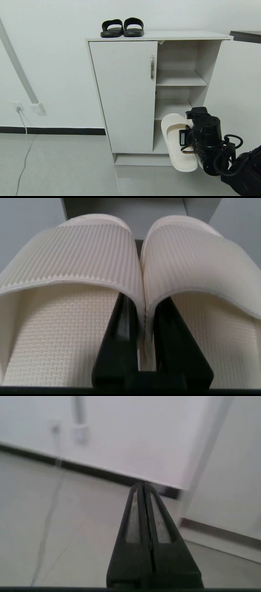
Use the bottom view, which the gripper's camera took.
Which sits further from the lens, point (x=204, y=465) or point (x=259, y=575)? Answer in JSON. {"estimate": "point (x=259, y=575)"}
What is the Euclidean distance between point (x=72, y=482) and the floor @ (x=9, y=543) in centimetres? Answer in JSON. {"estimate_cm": 35.9}
For point (x=36, y=577) and point (x=34, y=530), whose distance to the camera is larger? Answer in JSON. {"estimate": "point (x=34, y=530)"}
Range to the floor @ (x=9, y=543) in centimetres? Answer in JSON. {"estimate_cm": 62.6}
Tell me the distance between point (x=204, y=465) and point (x=246, y=487). (Unit: centimetres) Answer in JSON. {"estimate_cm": 13.9}
Estimate, in the real 3D scene, the distance from point (x=259, y=575) to point (x=36, y=577). (Unit: centimetres) Answer in JSON. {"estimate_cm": 75.5}
